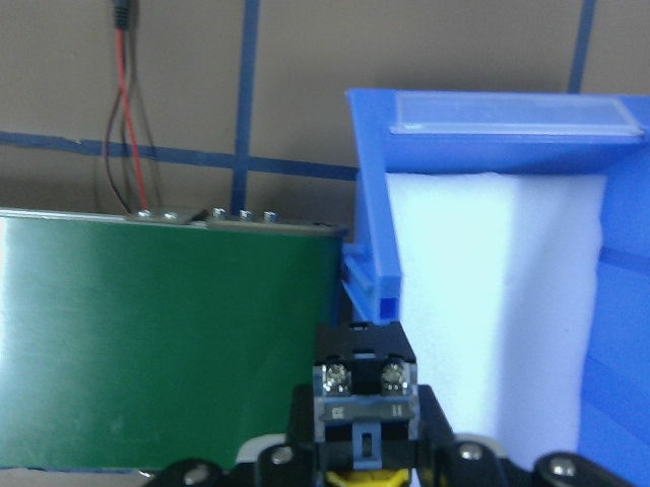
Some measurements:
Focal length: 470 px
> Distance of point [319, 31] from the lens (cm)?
Around 32.1 centimeters
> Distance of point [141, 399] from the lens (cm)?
Around 27.5 centimeters
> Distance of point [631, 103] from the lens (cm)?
Around 29.6 centimeters
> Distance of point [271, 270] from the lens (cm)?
Around 27.1 centimeters
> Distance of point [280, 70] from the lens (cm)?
Around 32.2 centimeters
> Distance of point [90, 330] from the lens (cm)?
Around 26.6 centimeters
